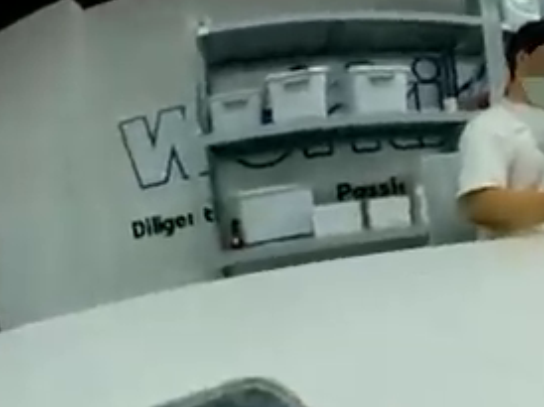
pixel 348,120/pixel 318,149 closer to camera ... pixel 348,120
depth of pixel 308,116 ... 1.97 m
nearer to lens (pixel 382,396 / pixel 465,28) ... pixel 382,396
camera depth of pixel 92,227 ... 2.58 m
lens-to-pixel 346,153 distance ... 2.60 m
direct distance pixel 382,396–pixel 465,28 ... 2.36 m
